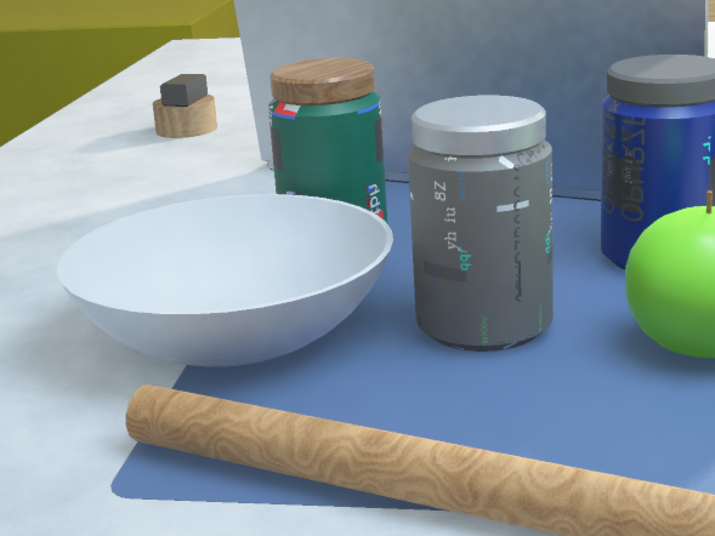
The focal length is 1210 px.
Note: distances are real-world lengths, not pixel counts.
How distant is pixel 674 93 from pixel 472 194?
0.462 feet

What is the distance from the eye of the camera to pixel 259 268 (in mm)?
682

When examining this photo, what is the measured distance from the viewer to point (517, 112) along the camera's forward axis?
0.574 m

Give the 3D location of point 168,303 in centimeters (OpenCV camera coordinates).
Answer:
(-10.3, 2.0, 66.0)

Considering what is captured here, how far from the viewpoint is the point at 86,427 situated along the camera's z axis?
1.803 feet

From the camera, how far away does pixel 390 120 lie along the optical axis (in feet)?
2.750

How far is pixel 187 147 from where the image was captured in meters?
0.989

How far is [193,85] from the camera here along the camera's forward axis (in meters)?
1.016

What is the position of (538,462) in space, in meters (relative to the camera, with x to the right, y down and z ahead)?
(0.066, 0.071, 0.449)

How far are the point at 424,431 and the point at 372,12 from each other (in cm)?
36.7

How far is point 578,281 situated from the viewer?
671 mm

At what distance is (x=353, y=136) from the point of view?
26.83 inches

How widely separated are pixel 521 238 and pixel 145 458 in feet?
0.658

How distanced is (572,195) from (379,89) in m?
0.149

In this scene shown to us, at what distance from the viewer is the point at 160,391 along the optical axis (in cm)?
52.1

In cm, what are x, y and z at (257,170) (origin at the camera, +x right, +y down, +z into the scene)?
(-7.5, -7.4, 91.4)

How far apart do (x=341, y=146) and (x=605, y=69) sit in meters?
0.183

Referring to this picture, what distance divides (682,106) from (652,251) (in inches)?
4.51
